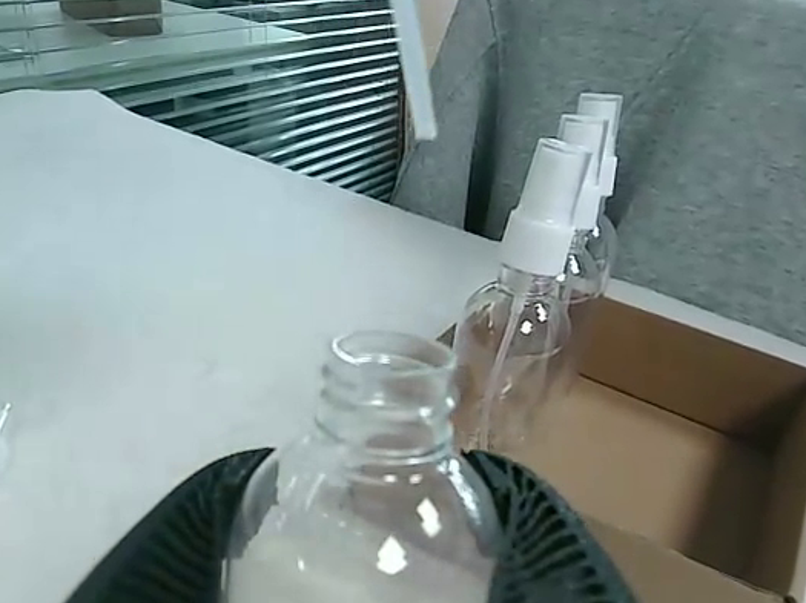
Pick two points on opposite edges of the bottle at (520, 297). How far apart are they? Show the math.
Real size ≈ 3.3 cm
Edges: (474, 293), (566, 302)
Size in the image = √((566 − 474)² + (302 − 293)²) = 92 px
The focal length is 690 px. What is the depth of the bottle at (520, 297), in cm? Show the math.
Depth = focal length × real size ÷ size in the image = 690 × 3.3 ÷ 92 = 24.8 cm
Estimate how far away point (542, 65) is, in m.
0.463
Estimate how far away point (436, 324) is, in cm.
39.6
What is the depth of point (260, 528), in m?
0.110
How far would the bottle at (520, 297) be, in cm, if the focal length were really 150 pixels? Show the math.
Depth = focal length × real size ÷ size in the image = 150 × 3.3 ÷ 92 = 5.4 cm
